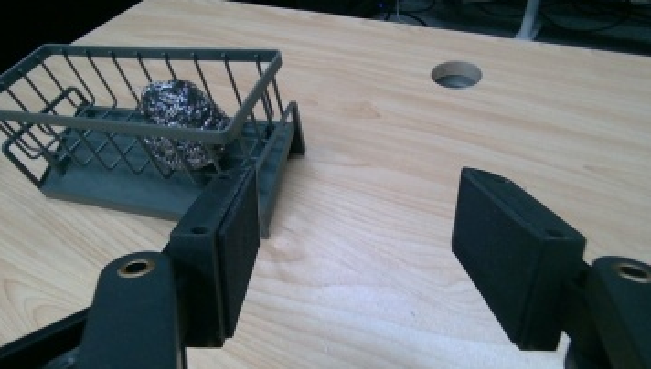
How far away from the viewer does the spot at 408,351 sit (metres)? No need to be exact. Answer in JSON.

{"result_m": 0.23}

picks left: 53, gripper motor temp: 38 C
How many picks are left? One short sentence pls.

There are 53 picks left.

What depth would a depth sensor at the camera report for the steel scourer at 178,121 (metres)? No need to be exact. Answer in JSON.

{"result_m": 0.26}

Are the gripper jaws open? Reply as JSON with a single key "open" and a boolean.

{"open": true}

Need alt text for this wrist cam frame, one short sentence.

An open black gripper over a light wood-grain table, with a dark wire rack to the left.

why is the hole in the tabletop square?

It isn't square, it's round.

